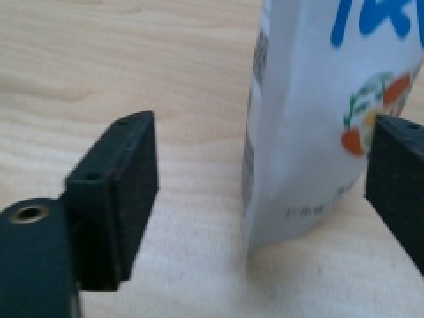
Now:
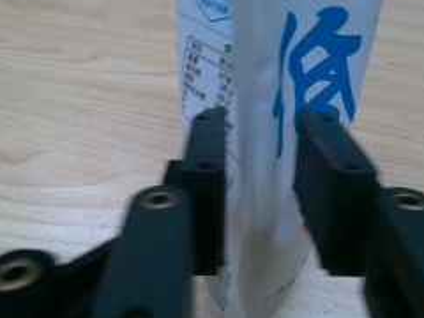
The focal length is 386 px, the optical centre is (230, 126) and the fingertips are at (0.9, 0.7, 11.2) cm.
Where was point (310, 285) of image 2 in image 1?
[360, 213]
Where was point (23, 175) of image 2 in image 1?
[80, 112]
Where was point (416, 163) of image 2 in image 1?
out of view
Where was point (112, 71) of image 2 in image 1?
[155, 23]
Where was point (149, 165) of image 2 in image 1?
[203, 107]
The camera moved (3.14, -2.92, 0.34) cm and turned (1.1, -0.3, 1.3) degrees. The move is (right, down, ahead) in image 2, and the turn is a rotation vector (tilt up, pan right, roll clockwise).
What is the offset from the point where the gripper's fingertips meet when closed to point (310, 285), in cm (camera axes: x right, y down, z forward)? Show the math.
In image 1: (360, 213)
Lens distortion: small
With the camera's turn undone = (360, 213) rotated by (-1.1, 0.3, -1.3) degrees = (365, 218)
Shift in y = 218 - 285 = -67 px
Pixels from centre = 218 - 126 = 92 px
Depth = (focal length * move down - pixels from centre * move ahead) / shift = (386 * (-2.92) - 92 * 0.34) / (-67) = (-1127.12 - 31.28) / (-67) = -1158.4 / (-67) = 17.3 cm
Right of the camera = (x - centre x) * depth / focal length = (310 - 230) * 17.3 / 386 = 3.6 cm
Down from the camera = (y - centre y) * depth / focal length = (285 - 126) * 17.3 / 386 = 7.1 cm
From the fingertips = (right, down, depth) - fingertips = (3.6, 7.1, 17.3) - (0.9, 0.7, 11.2) = (2.7, 6.4, 6.1) cm
Is that point where the fingertips would close? no
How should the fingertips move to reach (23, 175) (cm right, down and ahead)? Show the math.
In image 1: (80, 112)
Lens distortion: small
With the camera's turn undone = (80, 112) rotated by (-1.1, 0.3, -1.3) degrees = (82, 123)
Shift in x = 82 - 23 = 59 px
Pixels from centre = 82 - 230 = -148 px
Depth = (focal length * move right - pixels from centre * move ahead) / shift = (386 * 3.14 - (-148) * 0.34) / 59 = (1212.04 - (-50.32)) / 59 = 1262.36 / 59 = 21.4 cm
Right of the camera = (x - centre x) * depth / focal length = (23 - 230) * 21.4 / 386 = -11.5 cm
Down from the camera = (y - centre y) * depth / focal length = (175 - 126) * 21.4 / 386 = 2.7 cm
From the fingertips = (right, down, depth) - fingertips = (-11.5, 2.7, 21.4) - (0.9, 0.7, 11.2) = (-12.4, 2.0, 10.2) cm
Is that point where the fingertips would close? no
